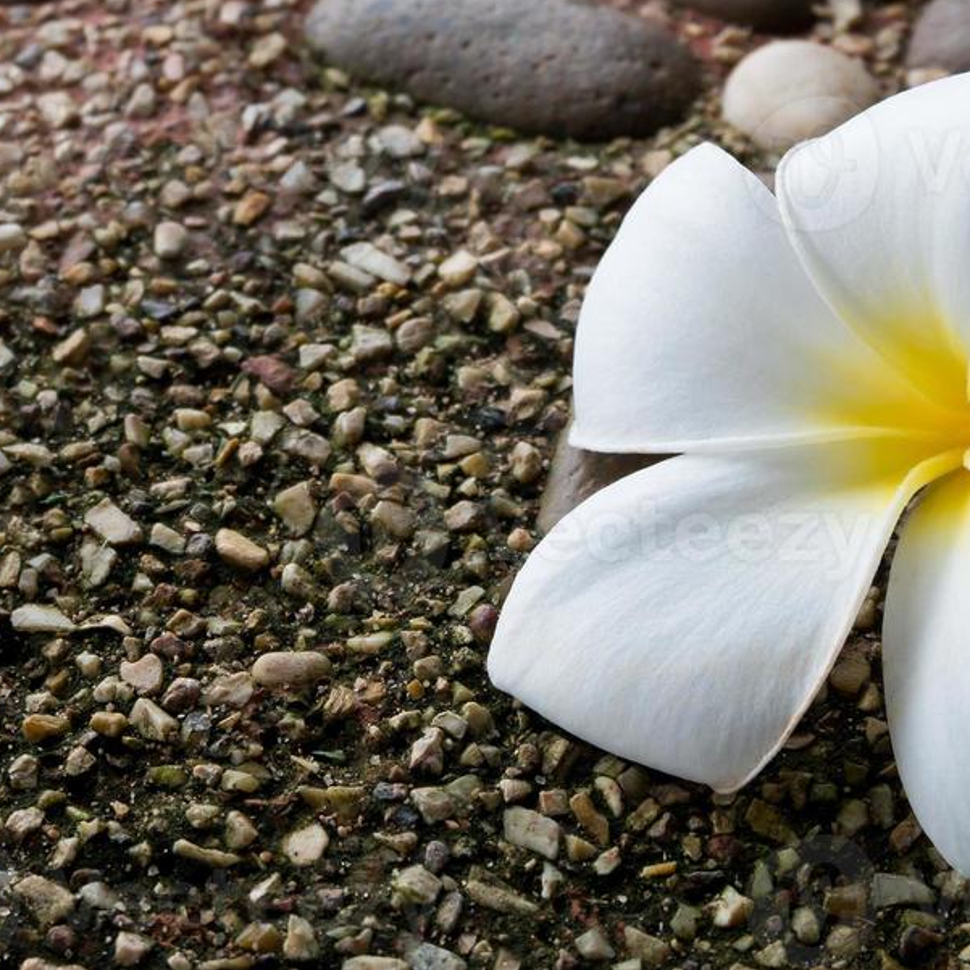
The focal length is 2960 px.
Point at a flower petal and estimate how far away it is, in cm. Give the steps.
Position in the image: (701, 602)
Edges: (535, 707), (914, 455)
Apparent size = √((914 - 535)² + (707 - 455)²) = 455 px
Actual size ≈ 4.2 cm
Depth = focal length × actual size / apparent size = 2960 × 4.2 / 455 = 27.3 cm
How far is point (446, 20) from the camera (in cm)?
35.8
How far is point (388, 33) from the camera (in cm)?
35.8
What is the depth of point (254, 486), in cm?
31.5
